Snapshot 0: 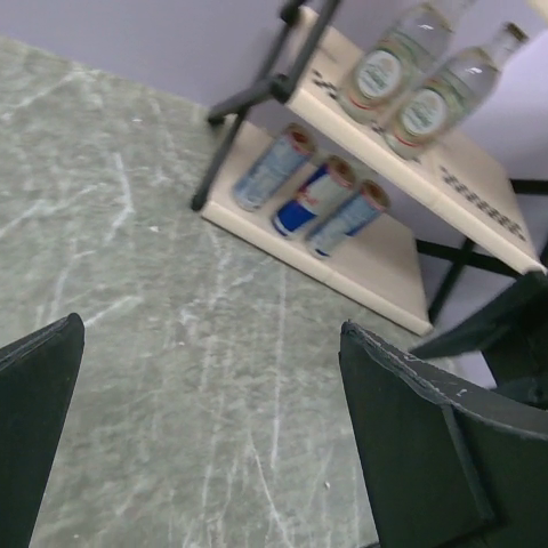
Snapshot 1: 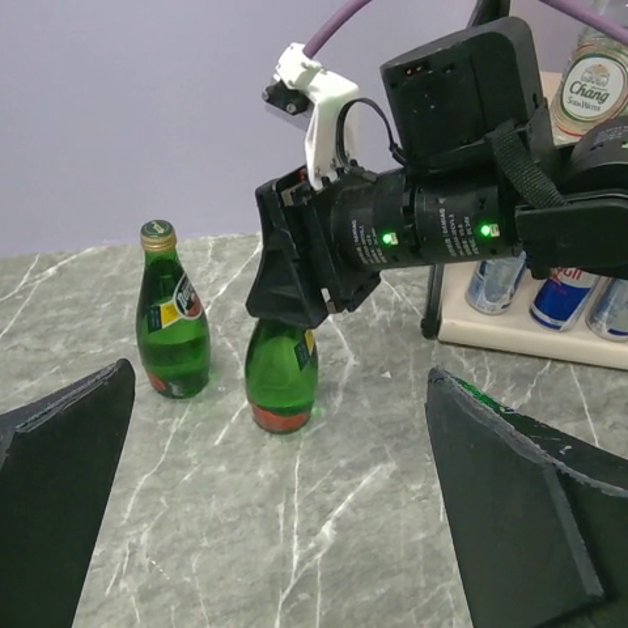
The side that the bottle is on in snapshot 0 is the right.
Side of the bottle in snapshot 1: left.
